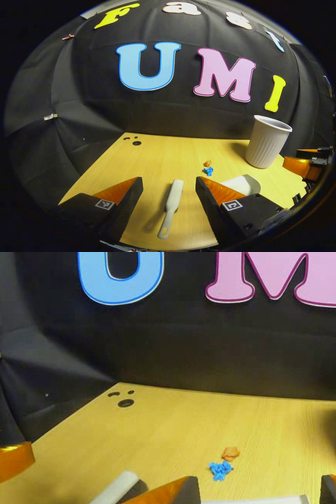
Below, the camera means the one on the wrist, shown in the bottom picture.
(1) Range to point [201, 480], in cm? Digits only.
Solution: 41.6
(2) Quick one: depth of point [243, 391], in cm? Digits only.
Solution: 67.0
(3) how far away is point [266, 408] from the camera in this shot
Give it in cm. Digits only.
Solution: 61.0
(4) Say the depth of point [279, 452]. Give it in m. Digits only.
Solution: 0.442
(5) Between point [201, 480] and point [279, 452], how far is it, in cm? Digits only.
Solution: 17.4
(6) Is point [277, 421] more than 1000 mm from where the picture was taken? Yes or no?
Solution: no
